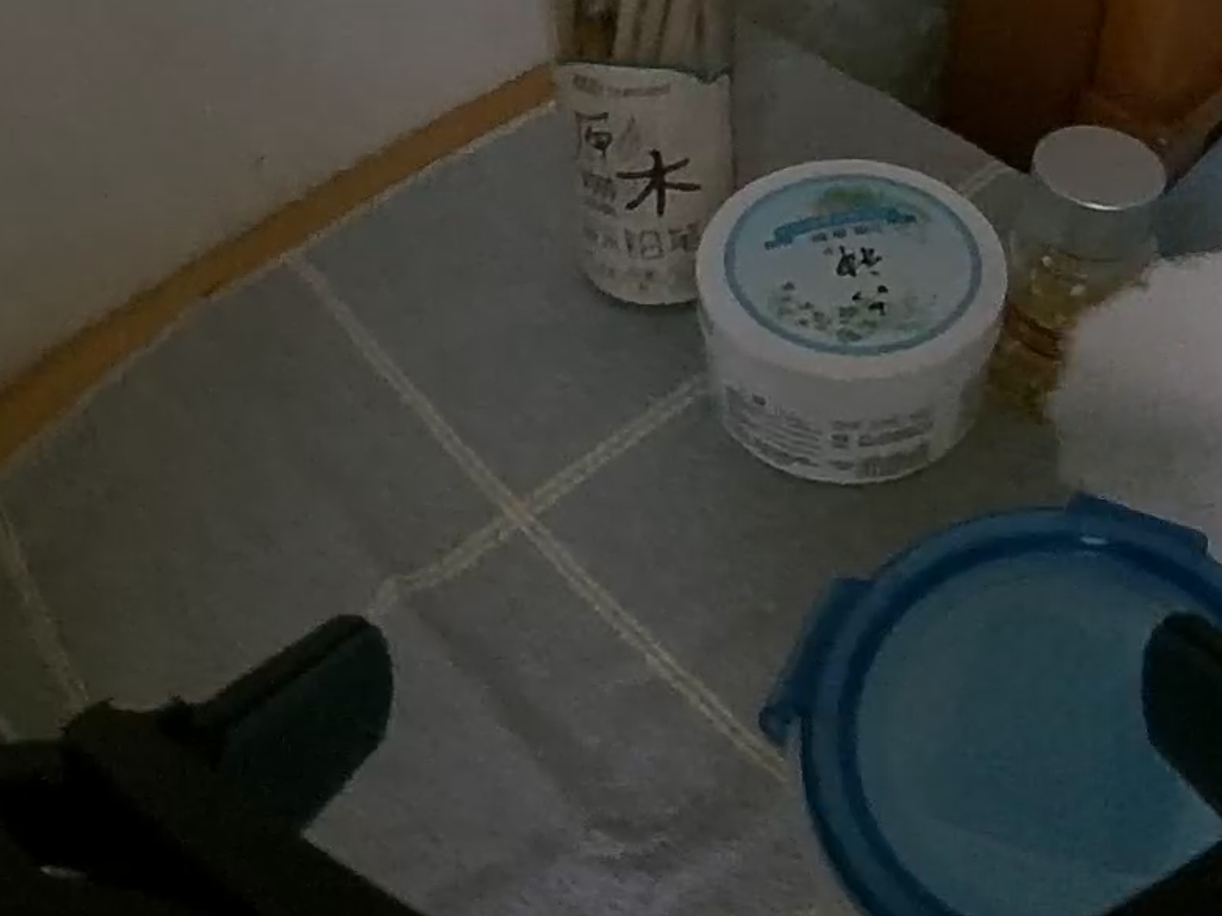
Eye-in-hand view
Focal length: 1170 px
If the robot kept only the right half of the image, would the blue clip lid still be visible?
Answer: yes
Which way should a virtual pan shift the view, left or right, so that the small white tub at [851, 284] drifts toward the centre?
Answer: right
